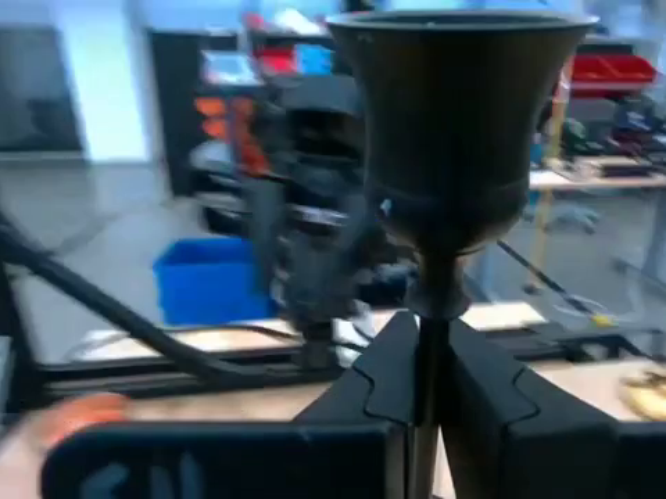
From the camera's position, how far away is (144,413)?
564 mm

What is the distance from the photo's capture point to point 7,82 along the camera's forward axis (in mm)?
4721

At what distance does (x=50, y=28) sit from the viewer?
455.7cm

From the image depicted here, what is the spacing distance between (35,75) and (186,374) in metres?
5.252

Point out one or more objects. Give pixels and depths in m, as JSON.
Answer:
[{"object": "flared cup", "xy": [451, 112], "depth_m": 0.067}]

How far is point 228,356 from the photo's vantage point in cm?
63.3

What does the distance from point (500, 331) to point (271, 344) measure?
343mm

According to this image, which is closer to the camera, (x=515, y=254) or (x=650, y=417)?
(x=650, y=417)

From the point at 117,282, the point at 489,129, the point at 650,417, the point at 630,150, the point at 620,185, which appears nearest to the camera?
the point at 489,129

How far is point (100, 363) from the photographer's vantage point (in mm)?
630

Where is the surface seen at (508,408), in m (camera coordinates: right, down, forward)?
(0.024, 0.022, 0.059)

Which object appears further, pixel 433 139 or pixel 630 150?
pixel 630 150

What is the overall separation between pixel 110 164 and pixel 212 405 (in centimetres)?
512.3

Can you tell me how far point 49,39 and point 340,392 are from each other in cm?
565.9

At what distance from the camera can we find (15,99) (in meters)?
4.783

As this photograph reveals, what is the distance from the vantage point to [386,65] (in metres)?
0.068

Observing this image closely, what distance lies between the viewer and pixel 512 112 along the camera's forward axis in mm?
67

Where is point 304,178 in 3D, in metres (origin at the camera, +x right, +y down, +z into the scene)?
(-0.018, -0.048, 0.307)
